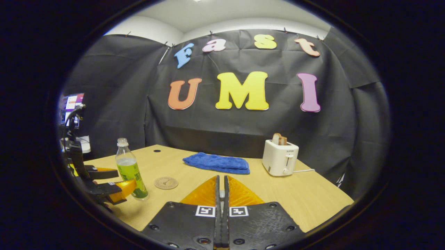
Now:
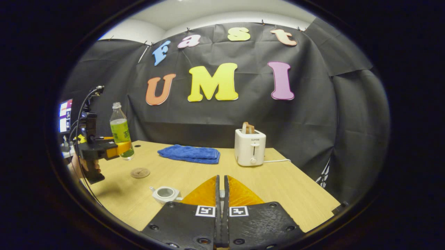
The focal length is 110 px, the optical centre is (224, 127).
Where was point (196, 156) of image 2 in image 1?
[226, 166]
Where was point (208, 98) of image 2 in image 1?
[238, 106]
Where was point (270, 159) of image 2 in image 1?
[298, 169]
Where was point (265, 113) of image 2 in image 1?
[294, 124]
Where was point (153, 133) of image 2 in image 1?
[174, 138]
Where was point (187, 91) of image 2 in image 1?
[215, 98]
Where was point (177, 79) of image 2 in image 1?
[203, 84]
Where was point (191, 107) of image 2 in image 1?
[218, 114]
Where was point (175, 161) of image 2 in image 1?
[204, 171]
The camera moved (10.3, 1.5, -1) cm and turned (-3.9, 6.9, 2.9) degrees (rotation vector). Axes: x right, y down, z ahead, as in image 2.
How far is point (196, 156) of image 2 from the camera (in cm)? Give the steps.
In image 1: (226, 166)
Lens distortion: too large to triangulate
Depth by eye ≈ 53.6 cm
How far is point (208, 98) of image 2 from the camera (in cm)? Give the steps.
In image 1: (238, 106)
Lens distortion: too large to triangulate
Depth by eye ≈ 69.5 cm
